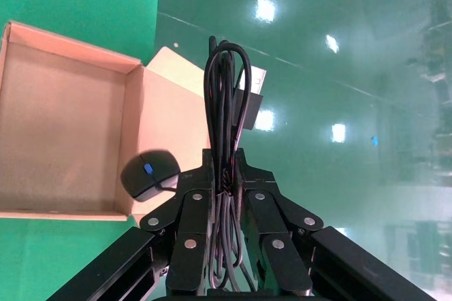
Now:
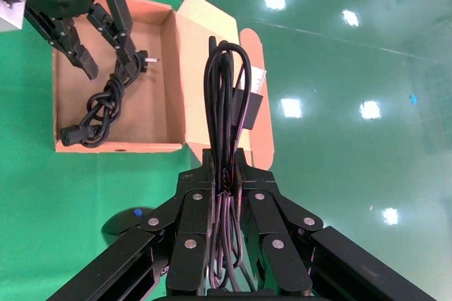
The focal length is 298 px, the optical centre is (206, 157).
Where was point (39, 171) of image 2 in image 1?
out of view
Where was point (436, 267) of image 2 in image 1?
hidden
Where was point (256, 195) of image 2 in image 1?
on the gripper
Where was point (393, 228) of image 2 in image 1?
hidden
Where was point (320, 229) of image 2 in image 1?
on the gripper
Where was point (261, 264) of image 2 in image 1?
on the gripper
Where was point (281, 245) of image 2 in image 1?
on the gripper
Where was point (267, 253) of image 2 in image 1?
on the gripper
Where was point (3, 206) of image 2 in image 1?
out of view
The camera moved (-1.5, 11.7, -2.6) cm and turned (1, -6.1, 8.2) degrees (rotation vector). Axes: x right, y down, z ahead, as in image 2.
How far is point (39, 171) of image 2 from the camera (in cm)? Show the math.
Same point in image 1: out of view, so can't triangulate
Estimated depth ~ 39.8 cm
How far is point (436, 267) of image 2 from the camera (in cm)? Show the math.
Same point in image 1: hidden, so can't triangulate
Estimated depth ~ 81.2 cm
